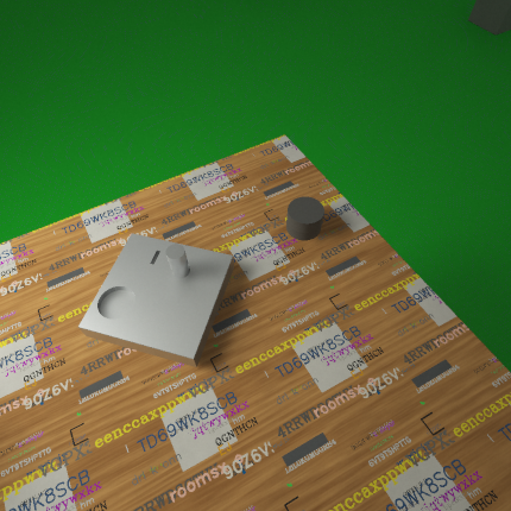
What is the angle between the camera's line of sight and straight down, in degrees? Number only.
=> 36
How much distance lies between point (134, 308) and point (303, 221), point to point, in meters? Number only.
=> 0.26
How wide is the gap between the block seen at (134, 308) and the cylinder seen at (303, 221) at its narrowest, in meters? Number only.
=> 0.10
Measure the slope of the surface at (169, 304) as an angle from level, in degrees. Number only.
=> 0
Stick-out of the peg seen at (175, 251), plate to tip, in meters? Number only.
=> 0.04
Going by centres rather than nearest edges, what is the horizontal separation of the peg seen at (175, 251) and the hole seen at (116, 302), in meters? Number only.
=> 0.09
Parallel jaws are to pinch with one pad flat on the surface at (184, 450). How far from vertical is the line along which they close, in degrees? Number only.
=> 0
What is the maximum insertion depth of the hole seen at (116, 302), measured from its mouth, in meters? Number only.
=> 0.01
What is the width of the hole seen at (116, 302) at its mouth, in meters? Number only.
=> 0.05
